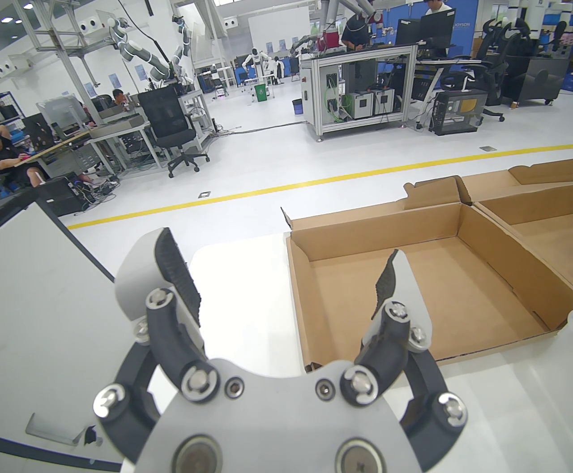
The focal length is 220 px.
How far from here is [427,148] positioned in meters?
2.232

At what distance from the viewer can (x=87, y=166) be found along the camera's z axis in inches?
124.19

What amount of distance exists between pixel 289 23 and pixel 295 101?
310.7 centimetres

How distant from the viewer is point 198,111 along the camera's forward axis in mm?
3594

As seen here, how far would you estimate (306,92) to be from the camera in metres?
2.822

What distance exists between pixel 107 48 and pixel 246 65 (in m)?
3.625

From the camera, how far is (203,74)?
564.2 cm

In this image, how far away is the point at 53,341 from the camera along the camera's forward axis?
0.383 m

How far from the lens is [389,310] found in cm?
7.9

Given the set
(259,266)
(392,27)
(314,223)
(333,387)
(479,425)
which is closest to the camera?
(333,387)

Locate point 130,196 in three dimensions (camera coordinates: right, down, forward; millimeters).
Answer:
(-1873, -538, 2648)

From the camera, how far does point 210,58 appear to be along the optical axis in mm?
5529

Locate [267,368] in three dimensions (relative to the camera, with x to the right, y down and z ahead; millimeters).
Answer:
(-15, 176, 287)

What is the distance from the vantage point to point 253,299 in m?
0.375

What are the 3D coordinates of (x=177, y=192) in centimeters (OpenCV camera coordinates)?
(-118.5, -55.2, 249.0)

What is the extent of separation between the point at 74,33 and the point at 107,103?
1056mm

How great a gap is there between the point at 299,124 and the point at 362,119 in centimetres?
113.8

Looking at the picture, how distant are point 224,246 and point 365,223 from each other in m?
0.304

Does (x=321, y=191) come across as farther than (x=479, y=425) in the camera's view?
Yes

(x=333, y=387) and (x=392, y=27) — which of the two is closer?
(x=333, y=387)

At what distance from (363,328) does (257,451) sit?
0.923ft

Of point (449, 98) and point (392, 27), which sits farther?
point (392, 27)

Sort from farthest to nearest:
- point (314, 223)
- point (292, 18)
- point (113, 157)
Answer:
point (292, 18), point (113, 157), point (314, 223)
